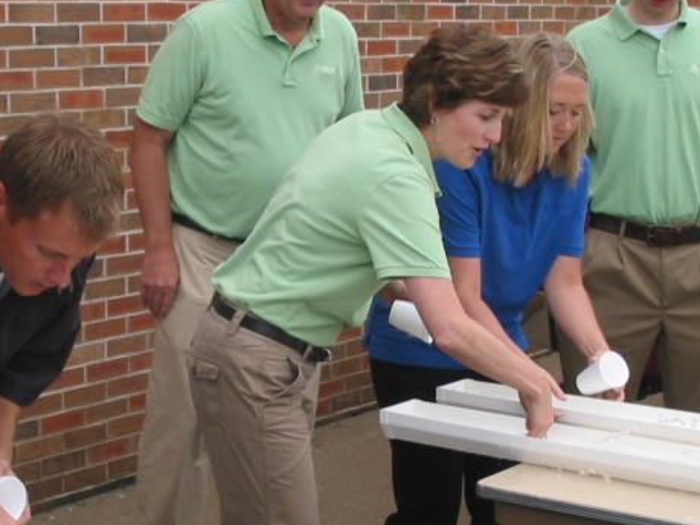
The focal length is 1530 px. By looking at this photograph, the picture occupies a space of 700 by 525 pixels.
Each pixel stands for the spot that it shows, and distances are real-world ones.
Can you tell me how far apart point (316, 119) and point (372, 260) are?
4.36ft

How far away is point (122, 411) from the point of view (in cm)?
556

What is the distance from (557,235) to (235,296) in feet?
3.01

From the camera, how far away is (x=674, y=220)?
4.48 m

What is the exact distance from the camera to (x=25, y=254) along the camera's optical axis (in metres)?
2.48

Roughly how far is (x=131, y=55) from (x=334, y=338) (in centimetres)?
230

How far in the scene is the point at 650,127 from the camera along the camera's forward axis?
4.47m

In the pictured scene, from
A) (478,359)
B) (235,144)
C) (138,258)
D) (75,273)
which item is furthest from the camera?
(138,258)

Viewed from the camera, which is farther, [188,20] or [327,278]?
[188,20]

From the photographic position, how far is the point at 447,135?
3.34 m

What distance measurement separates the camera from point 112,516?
5.24 metres

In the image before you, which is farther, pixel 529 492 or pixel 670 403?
pixel 670 403

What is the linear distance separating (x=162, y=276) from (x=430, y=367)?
0.90m

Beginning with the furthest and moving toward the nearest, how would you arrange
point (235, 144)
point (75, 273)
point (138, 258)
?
point (138, 258)
point (235, 144)
point (75, 273)

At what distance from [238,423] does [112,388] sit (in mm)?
2224

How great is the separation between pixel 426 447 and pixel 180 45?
56.4 inches

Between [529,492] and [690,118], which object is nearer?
[529,492]

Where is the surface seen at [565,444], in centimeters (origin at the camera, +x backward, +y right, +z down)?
(-340, 48, 40)

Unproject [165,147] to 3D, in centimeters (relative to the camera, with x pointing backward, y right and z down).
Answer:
(-447, -54, -34)

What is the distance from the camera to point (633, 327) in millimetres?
4524

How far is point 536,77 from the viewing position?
3.77 metres

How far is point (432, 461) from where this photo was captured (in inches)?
143

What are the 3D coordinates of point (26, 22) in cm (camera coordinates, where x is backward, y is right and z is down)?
(-505, -107, -80)
